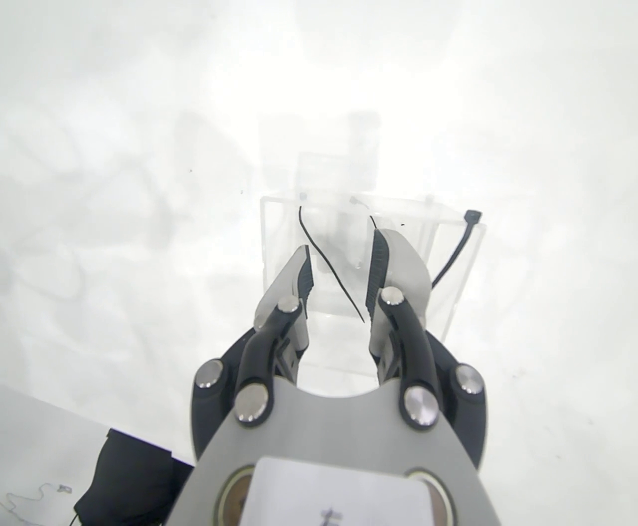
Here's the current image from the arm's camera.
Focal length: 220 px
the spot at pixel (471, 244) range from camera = 13.3 cm
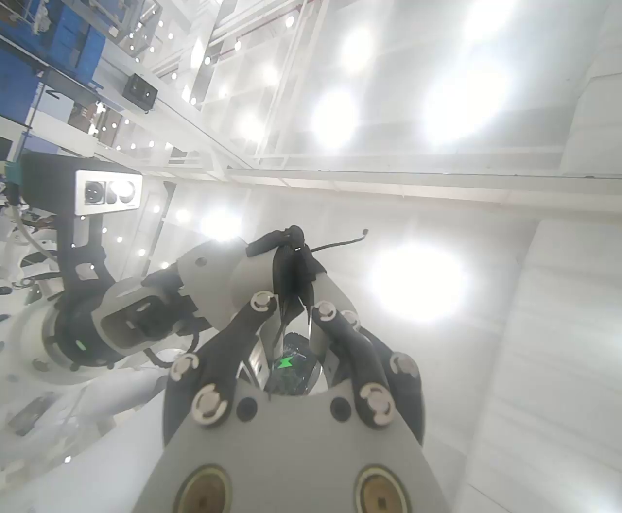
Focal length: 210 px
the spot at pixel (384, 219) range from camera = 246.6 cm
